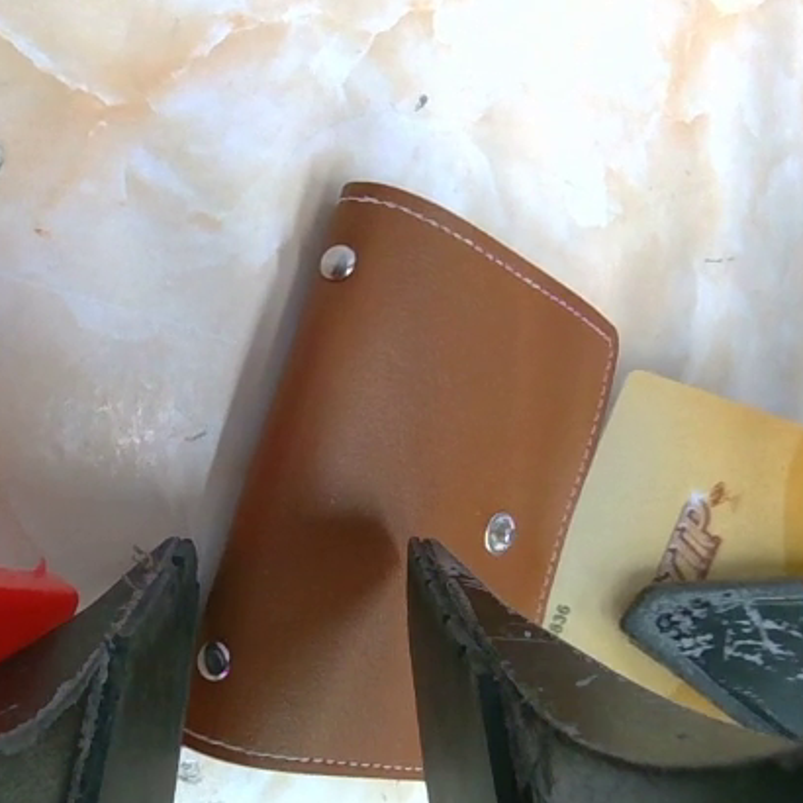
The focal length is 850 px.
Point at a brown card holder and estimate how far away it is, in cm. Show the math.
Pixel: (437, 412)
Opposite edges: (324, 773), (489, 240)
Apparent size = √((489 − 324)² + (773 − 240)²) = 558 px
Actual size ≈ 10.4 cm
Distance = focal length × actual size / apparent size = 850 × 10.4 / 558 = 15.8 cm
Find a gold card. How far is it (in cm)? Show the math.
Pixel: (719, 498)
Opposite edges: (581, 499), (777, 577)
Apparent size = √((777 − 581)² + (577 − 499)²) = 211 px
Actual size ≈ 4.4 cm
Distance = focal length × actual size / apparent size = 850 × 4.4 / 211 = 17.7 cm
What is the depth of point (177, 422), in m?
0.15
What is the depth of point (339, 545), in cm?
15.3
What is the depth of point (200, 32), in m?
0.14
